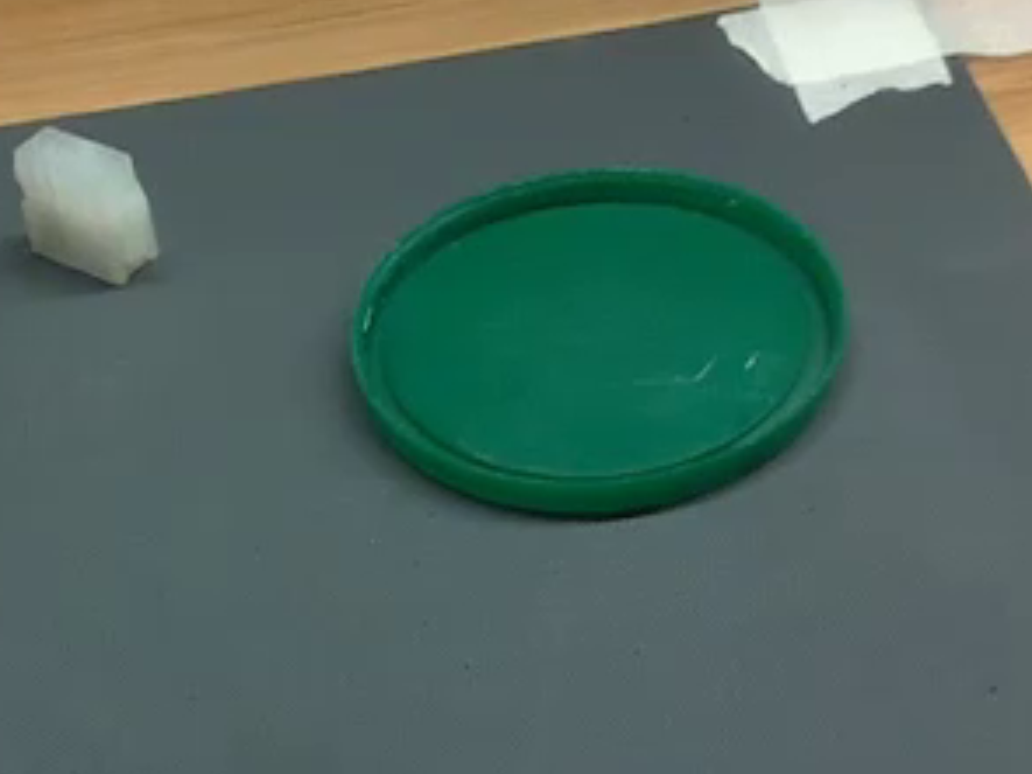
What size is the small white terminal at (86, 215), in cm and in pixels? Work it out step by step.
True size: about 2.9 cm
Edge pixels: (69, 129), (99, 277)
Size in pixels = sqrt((99 - 69)^2 + (277 - 129)^2) = 151 px
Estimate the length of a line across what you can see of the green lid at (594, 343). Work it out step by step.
True size: about 8.7 cm
Edge pixels: (351, 343), (848, 343)
Size in pixels = 848 - 351 = 497 px
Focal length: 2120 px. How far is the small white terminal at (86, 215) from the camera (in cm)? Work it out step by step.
Distance = focal length * true size / size in pixels = 2120 * 2.9 / 151 = 40.7 cm
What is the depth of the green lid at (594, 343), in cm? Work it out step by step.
Distance = focal length * true size / size in pixels = 2120 * 8.7 / 497 = 37.1 cm
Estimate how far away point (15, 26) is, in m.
0.497
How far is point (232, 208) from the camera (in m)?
0.430
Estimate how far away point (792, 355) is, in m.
0.370
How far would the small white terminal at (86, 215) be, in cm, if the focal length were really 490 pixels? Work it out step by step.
Distance = focal length * true size / size in pixels = 490 * 2.9 / 151 = 9.4 cm
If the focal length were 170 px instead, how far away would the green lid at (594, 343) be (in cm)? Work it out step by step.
Distance = focal length * true size / size in pixels = 170 * 8.7 / 497 = 3.0 cm
